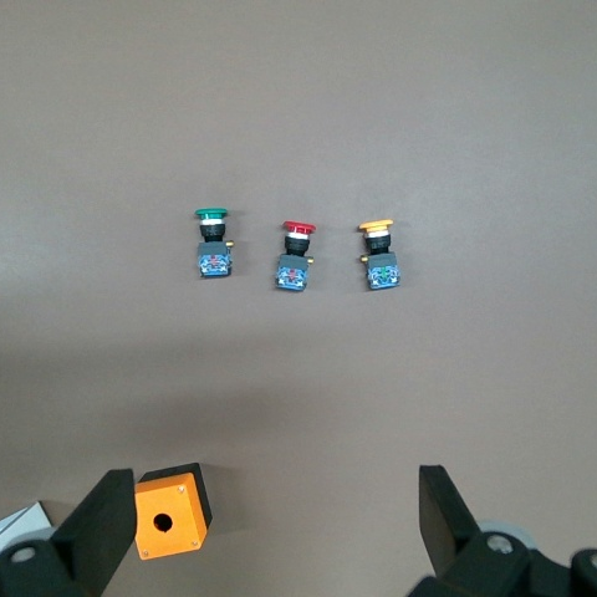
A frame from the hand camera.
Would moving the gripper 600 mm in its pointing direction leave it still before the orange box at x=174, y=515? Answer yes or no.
No.
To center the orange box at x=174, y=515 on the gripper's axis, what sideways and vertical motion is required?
136 mm left / 223 mm down.
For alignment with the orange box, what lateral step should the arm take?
136 mm left.
